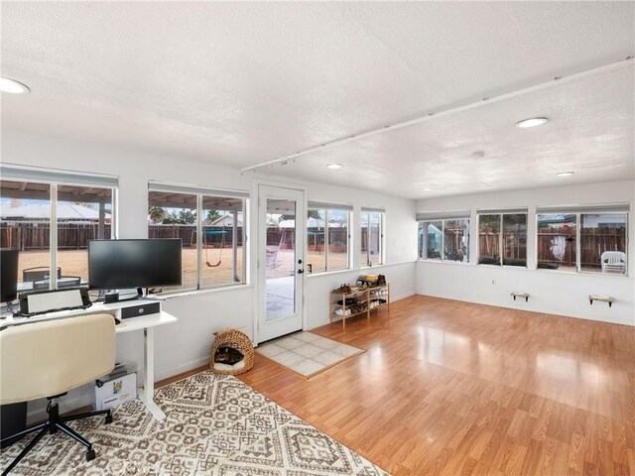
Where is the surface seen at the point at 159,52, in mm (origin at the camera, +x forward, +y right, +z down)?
(1357, -707, -831)

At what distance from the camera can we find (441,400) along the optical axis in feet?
9.18

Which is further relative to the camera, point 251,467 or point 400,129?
point 400,129

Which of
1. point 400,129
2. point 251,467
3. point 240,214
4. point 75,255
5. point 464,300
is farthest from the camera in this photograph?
point 464,300

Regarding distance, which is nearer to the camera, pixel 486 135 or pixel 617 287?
pixel 486 135

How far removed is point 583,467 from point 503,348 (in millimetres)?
2138

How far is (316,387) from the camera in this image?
3.02 metres

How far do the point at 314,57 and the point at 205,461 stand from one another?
99.6 inches

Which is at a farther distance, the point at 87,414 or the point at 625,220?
the point at 625,220

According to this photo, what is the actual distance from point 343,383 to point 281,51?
9.61 feet

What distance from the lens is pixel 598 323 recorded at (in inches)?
198

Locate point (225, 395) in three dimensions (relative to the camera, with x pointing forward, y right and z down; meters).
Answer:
(2.85, -0.86, 1.48)

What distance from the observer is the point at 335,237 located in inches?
214

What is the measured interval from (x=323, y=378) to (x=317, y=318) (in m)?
1.72

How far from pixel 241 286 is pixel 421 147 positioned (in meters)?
2.65

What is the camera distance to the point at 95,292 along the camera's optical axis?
305 centimetres

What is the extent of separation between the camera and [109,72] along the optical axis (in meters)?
1.53

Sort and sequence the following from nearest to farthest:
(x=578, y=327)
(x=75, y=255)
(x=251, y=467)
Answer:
(x=251, y=467)
(x=75, y=255)
(x=578, y=327)

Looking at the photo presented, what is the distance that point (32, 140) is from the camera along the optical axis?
2.50m

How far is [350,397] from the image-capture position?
284 centimetres

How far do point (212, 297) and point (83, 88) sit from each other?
2.42 meters

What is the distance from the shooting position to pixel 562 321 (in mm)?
5164

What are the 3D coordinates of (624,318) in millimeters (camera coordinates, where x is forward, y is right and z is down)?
(4961, 5013, 1320)
